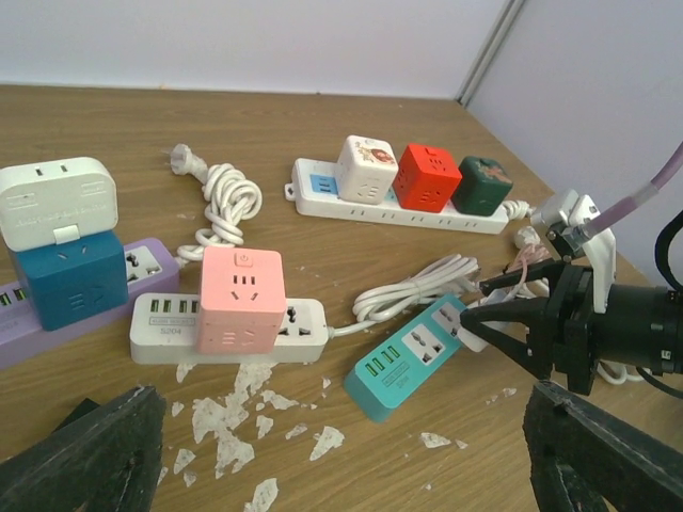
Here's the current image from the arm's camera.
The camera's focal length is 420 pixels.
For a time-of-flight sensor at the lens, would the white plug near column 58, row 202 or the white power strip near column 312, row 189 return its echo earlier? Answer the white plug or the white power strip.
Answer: the white plug
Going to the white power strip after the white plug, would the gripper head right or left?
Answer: right
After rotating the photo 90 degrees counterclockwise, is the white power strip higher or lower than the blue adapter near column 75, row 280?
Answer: higher
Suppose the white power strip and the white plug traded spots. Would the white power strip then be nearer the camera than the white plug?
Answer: yes
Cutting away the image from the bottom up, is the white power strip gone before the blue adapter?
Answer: no
